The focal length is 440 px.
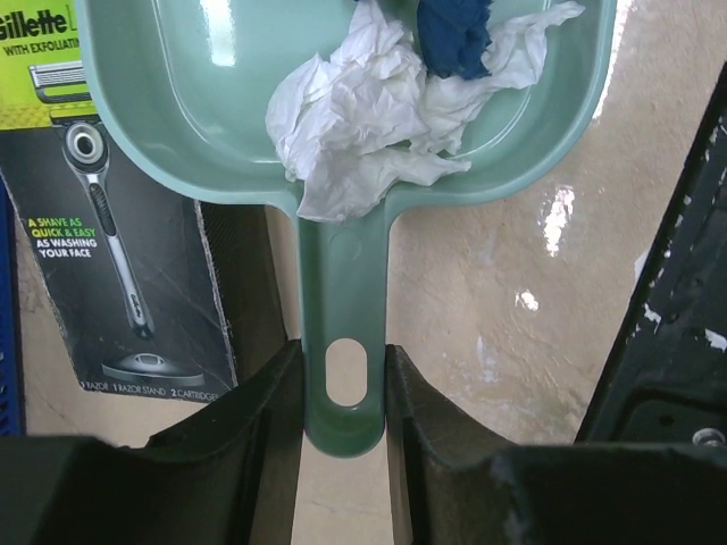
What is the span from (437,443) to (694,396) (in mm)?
204

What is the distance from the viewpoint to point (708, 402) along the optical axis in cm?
20.8

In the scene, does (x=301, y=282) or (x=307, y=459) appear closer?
(x=301, y=282)

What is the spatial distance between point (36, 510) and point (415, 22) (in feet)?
0.440

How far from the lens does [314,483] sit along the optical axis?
0.298 meters

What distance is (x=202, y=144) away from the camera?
14.3 cm

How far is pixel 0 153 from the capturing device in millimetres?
189

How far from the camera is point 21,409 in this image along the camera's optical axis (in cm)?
33.6

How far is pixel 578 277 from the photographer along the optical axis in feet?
0.671

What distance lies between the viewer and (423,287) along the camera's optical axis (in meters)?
0.225

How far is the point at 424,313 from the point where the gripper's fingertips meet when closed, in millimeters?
90

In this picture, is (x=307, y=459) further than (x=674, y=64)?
Yes

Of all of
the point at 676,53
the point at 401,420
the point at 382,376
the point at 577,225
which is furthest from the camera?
the point at 577,225

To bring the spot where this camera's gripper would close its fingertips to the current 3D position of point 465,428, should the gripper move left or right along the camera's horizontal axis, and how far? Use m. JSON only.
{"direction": "right", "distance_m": 0.025}

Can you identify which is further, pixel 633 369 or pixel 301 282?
pixel 633 369

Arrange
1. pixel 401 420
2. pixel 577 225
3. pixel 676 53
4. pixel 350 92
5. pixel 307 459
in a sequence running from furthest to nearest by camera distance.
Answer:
pixel 307 459
pixel 577 225
pixel 676 53
pixel 350 92
pixel 401 420

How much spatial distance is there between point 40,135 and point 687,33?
0.843 feet

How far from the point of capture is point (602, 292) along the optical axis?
0.205 metres

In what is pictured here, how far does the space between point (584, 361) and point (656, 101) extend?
121 mm

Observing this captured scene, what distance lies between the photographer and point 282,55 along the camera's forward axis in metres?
0.139

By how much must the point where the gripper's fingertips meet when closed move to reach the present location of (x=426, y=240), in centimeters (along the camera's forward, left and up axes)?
(6.7, -3.5, 4.2)

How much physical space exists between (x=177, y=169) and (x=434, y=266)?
0.425ft

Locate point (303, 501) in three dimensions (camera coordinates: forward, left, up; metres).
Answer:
(0.307, 0.047, -0.157)

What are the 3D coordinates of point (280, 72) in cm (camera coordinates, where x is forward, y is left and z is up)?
(14.1, 2.9, 6.5)

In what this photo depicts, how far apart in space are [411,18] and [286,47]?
0.040 m

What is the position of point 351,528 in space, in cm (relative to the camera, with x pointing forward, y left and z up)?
(30.6, 1.3, -17.6)

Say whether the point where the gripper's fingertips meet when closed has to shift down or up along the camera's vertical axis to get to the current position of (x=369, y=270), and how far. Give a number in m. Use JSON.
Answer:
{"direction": "up", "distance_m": 0.026}
